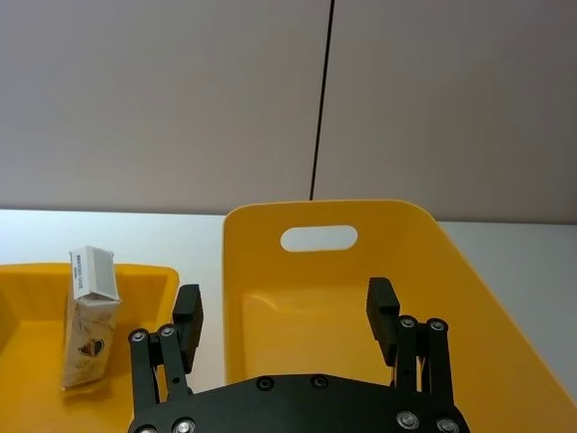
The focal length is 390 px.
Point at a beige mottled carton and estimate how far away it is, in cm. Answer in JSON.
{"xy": [86, 326], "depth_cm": 30.3}
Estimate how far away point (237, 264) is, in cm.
41.1
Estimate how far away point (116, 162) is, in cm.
53.1
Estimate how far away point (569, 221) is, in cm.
61.4
